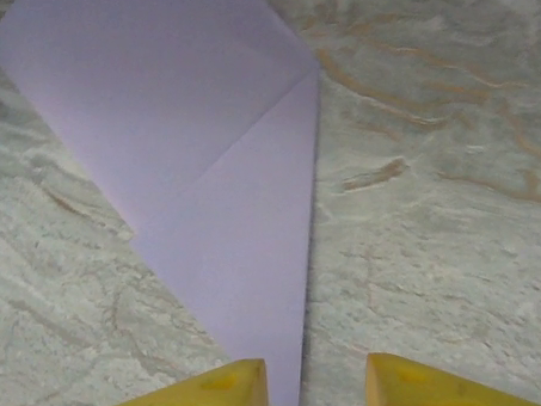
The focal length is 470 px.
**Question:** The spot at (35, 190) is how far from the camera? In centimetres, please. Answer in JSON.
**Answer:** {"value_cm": 21.9}

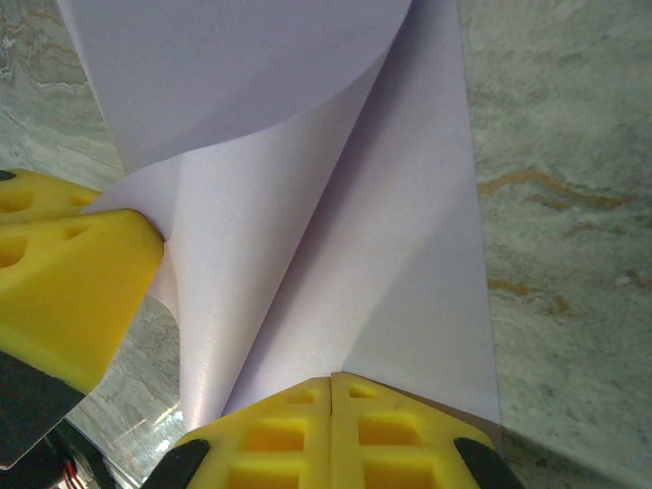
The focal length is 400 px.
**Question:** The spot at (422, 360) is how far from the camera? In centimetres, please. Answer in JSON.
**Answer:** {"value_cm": 7.5}

